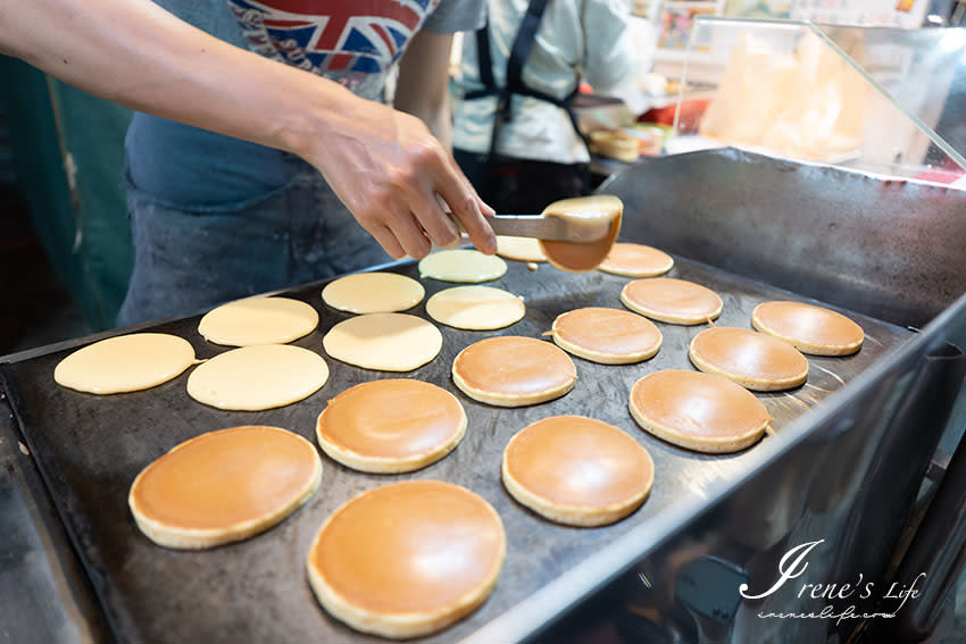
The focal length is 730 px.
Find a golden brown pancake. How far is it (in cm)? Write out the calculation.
Location: (408, 558)
Edge pixels: (310, 583), (504, 535)
Apparent span = sqrt((504 - 310)**2 + (583 - 535)**2) = 200 px
Actual span ~ 10.3 cm
Depth = focal length * actual span / apparent span = 730 * 10.3 / 200 = 37.6 cm
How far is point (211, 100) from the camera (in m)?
0.474
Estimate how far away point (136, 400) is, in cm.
50.3
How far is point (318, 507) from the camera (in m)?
0.427
